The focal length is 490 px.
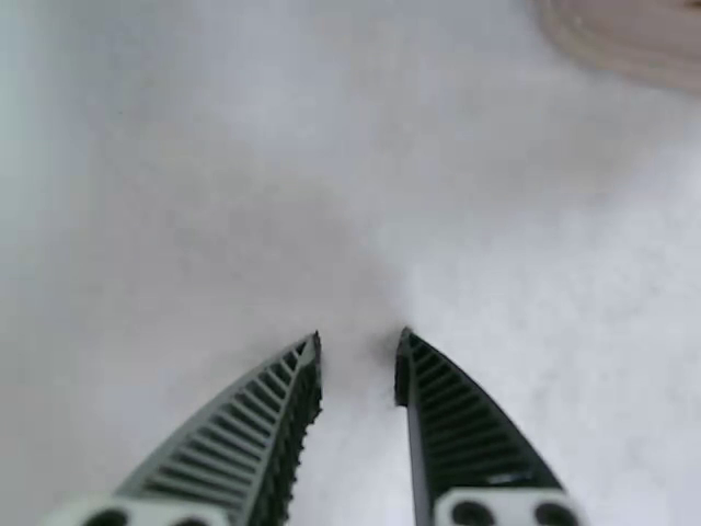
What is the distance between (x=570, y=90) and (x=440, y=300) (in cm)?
5.7

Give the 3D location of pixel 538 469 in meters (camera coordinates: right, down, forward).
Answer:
(0.031, 0.034, 0.081)

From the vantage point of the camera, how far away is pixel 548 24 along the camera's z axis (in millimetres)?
111

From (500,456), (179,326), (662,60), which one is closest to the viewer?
(500,456)

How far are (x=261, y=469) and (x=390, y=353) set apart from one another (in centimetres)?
5.4

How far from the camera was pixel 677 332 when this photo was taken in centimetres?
11.9

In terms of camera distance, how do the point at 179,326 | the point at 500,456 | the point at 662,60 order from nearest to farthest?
1. the point at 500,456
2. the point at 662,60
3. the point at 179,326

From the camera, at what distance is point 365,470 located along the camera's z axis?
5.32 inches

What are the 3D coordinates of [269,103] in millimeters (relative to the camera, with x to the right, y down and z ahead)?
(-20, -40, 123)

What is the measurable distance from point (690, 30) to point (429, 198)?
0.203 ft

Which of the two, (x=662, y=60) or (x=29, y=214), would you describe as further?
(x=29, y=214)

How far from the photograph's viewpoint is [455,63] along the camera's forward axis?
0.116 metres

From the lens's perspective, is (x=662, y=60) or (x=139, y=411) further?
(x=139, y=411)

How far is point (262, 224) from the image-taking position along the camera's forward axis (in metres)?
0.128

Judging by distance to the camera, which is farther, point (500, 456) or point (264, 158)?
point (264, 158)

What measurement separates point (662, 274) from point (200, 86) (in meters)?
0.121

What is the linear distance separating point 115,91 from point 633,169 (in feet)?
0.420

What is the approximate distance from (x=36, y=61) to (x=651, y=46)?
0.148 meters

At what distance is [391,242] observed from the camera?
4.90 inches

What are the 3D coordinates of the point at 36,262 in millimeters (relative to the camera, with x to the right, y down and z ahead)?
(-87, 0, 138)

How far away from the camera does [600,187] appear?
11.6cm

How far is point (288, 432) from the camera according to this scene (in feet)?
0.315

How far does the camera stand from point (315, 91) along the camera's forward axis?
0.121 metres
